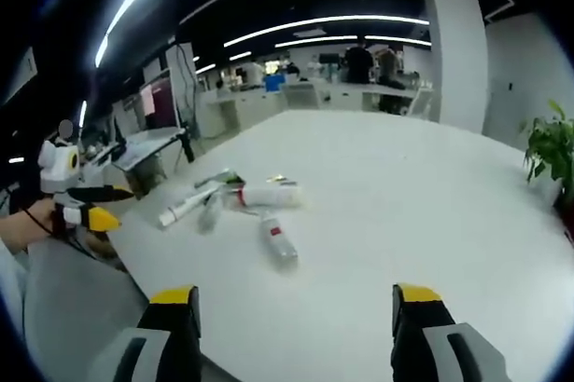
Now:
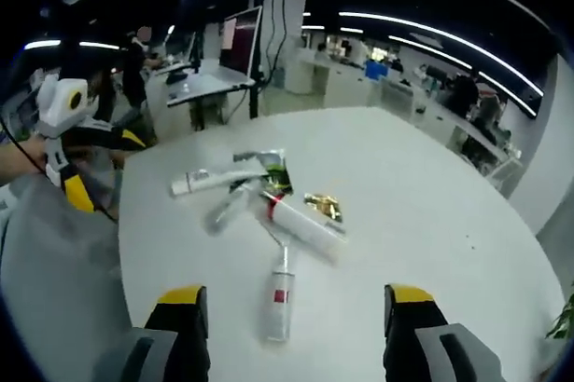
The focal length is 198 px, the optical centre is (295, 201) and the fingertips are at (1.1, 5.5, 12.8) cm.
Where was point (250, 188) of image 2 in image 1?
[220, 193]
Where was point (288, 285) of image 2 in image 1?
[276, 224]
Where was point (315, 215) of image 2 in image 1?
[271, 184]
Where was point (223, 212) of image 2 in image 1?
[208, 214]
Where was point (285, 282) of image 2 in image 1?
[273, 223]
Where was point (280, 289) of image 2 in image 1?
[272, 228]
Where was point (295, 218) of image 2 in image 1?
[260, 193]
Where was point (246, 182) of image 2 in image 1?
[215, 192]
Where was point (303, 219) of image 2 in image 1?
[265, 190]
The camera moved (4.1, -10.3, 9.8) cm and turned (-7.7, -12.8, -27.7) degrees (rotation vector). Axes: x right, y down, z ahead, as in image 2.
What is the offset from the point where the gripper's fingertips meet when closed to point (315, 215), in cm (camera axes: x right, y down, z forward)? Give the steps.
Same point in image 1: (271, 184)
Lens distortion: small
Without the rotation = (271, 184) rotated by (7.7, 12.8, 27.7) degrees = (331, 159)
Disparity in y = 159 - 215 = -56 px
Pixels from centre = 159 - 201 = -42 px
Depth = (focal length * move down - pixels from centre * move ahead) / disparity = (198 * (-10.3) - (-42) * 9.8) / (-56) = (-2039.4 - (-411.6)) / (-56) = -1627.8 / (-56) = 29.1 cm
Right of the camera ≈ 2.8 cm
Down from the camera ≈ 2.2 cm
From the fingertips = (right, down, depth) - fingertips = (2.8, 2.2, 29.1) - (1.1, 5.5, 12.8) = (1.7, -3.3, 16.3) cm
Between the fingers? no
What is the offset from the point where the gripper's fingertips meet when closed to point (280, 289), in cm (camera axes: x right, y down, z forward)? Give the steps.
Same point in image 1: (272, 228)
Lens distortion: too large to triangulate
Depth ≈ 20.7 cm
Right of the camera ≈ -1.7 cm
Down from the camera ≈ 10.0 cm
From the fingertips = (right, down, depth) - fingertips = (-1.7, 10.0, 20.7) - (1.1, 5.5, 12.8) = (-2.8, 4.5, 7.9) cm
Between the fingers? no
